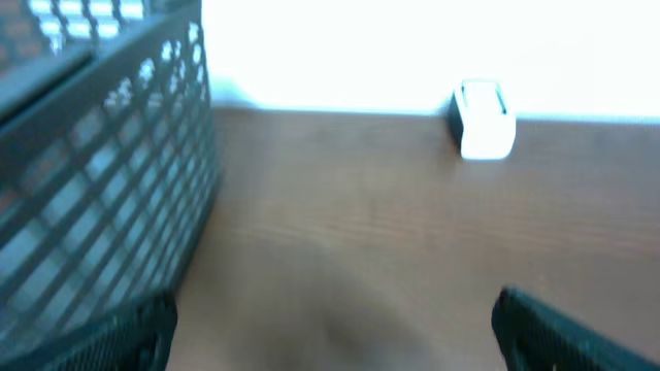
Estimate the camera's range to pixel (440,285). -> around 318 millimeters
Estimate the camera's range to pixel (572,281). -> around 319 millimeters
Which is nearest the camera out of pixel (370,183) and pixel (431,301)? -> pixel (431,301)
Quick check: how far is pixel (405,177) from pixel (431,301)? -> around 169 millimeters
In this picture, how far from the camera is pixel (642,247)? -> around 347 millimeters
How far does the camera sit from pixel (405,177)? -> around 428 millimeters
